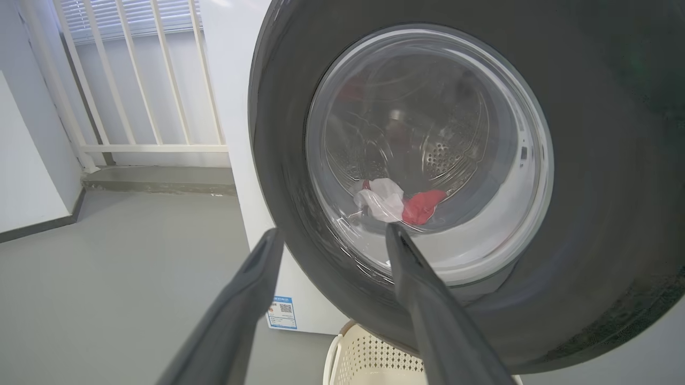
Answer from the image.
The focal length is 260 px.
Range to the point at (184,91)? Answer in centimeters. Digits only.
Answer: 110.6
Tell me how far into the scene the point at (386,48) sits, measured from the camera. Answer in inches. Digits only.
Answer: 13.3
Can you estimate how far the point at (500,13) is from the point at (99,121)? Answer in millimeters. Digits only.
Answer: 1609
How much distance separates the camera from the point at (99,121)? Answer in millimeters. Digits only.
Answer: 1184
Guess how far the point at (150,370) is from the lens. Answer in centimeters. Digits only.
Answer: 51.4
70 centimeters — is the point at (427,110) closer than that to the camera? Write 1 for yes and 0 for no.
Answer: 1
